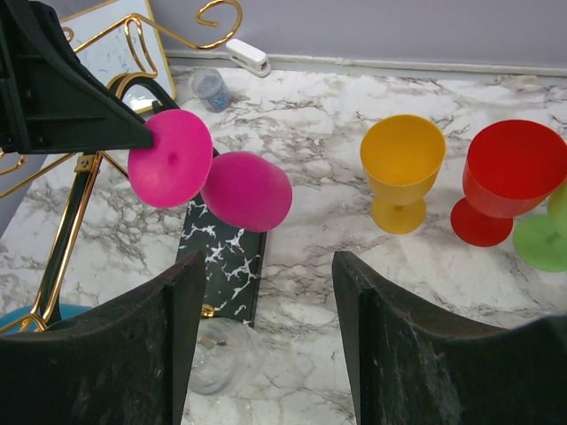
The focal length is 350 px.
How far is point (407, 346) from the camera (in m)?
0.065
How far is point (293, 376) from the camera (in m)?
0.455
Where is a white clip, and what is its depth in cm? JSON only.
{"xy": [251, 57], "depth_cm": 64.2}
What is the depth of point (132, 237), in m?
0.610
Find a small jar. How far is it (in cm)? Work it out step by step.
Pixel: (209, 88)
Edge pixels: (200, 70), (220, 111)
Size in pixels = √((220 − 200)² + (111 − 70)²) = 46 px
Real size ≈ 8.3 cm
Depth = focal length × real size / size in pixels = 350 × 8.3 / 46 = 63.2 cm
